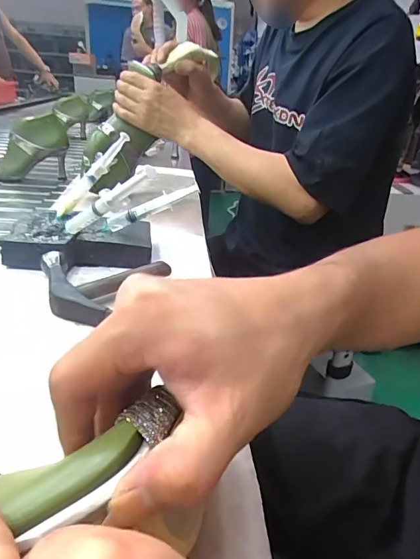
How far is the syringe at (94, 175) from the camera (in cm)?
58.7
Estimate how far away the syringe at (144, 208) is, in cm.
52.2
